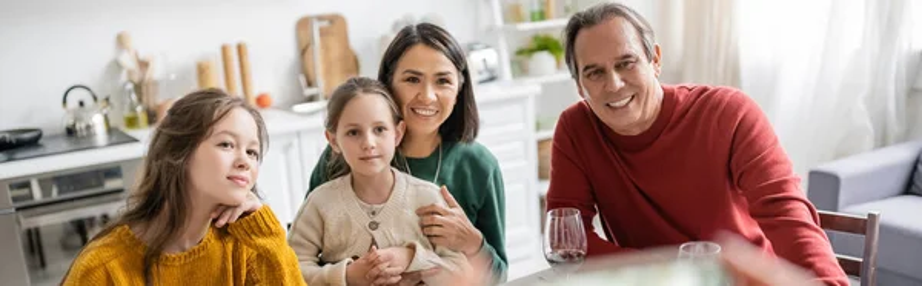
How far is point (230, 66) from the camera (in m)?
3.824
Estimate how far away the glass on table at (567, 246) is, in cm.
154.5
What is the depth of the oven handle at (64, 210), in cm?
302.3
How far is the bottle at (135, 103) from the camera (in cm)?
363.9
